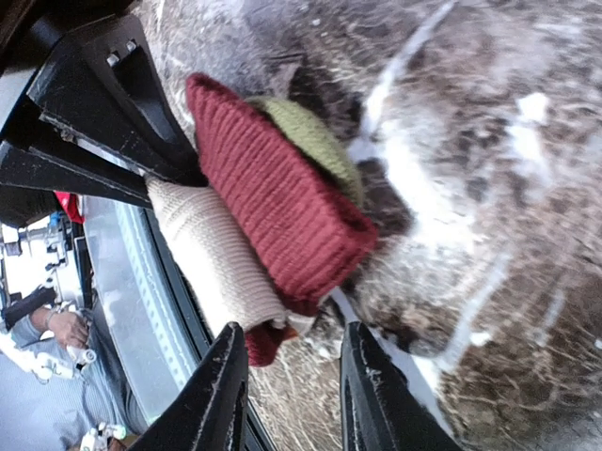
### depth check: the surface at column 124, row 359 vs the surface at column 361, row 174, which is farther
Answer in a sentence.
The surface at column 124, row 359 sits farther back.

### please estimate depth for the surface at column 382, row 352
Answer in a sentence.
The depth is 2.5 inches.

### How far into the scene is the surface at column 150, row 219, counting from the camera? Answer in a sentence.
I'd say 9.0 inches.

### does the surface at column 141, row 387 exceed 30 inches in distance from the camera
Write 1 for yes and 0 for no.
0

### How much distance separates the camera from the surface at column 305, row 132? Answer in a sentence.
It's roughly 3.1 inches from the lens.

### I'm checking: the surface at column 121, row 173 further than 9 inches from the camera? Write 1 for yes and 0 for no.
0

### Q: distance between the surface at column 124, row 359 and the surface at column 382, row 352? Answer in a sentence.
It comes to 22.8 inches.

